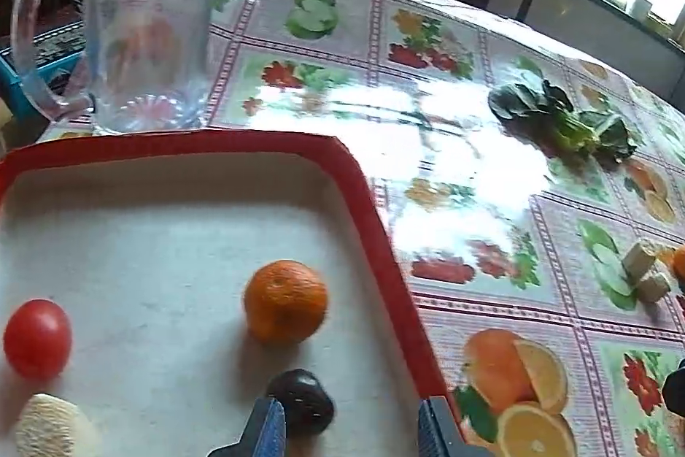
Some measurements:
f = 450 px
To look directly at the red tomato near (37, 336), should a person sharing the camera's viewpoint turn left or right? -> left
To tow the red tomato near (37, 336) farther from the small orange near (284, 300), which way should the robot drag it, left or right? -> left
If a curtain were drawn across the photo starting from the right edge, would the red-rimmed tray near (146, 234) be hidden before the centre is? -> no
